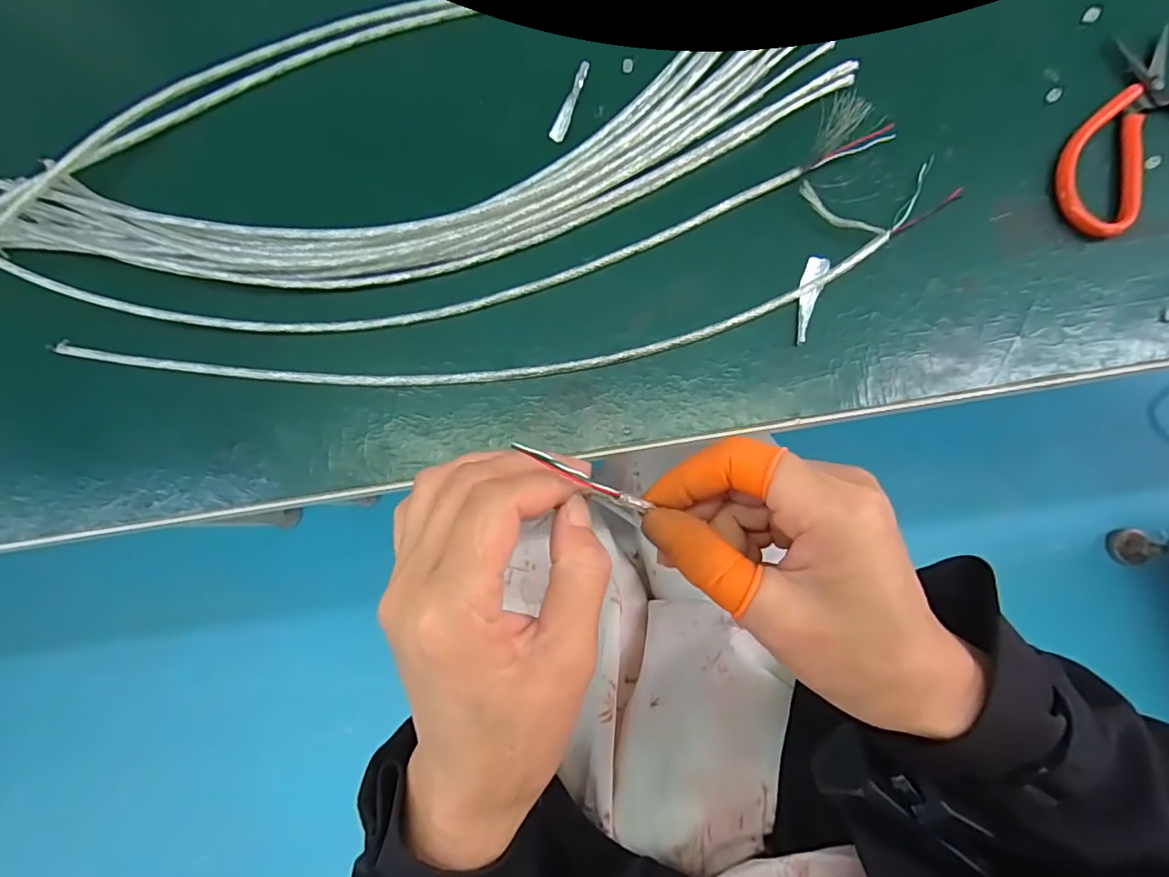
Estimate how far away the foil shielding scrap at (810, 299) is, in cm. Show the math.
Edge pixels: (824, 258), (796, 344)
Actual size ≈ 4.4 cm
Apparent size = √((824 - 796)² + (344 - 258)²) = 90 px
Focal length ≈ 550 px
Distance = focal length × actual size / apparent size = 550 × 4.4 / 90 = 26.9 cm
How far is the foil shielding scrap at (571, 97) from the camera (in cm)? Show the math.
Edge pixels: (589, 62), (553, 142)
Actual size ≈ 4.6 cm
Apparent size = √((589 - 553)² + (142 - 62)²) = 88 px
Distance = focal length × actual size / apparent size = 550 × 4.6 / 88 = 28.8 cm
